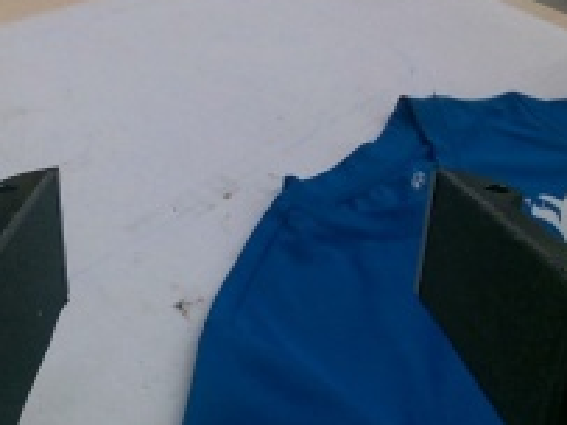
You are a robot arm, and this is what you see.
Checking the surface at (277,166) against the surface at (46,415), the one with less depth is the surface at (46,415).
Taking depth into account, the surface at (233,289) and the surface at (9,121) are 16 centimeters apart.
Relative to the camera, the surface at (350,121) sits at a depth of 38 centimeters.
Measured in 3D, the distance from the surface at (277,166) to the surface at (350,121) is 7 centimeters.
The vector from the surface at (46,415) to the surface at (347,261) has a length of 15 centimeters.
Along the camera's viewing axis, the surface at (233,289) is 26 centimeters out.
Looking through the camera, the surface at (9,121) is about 31 centimeters away.
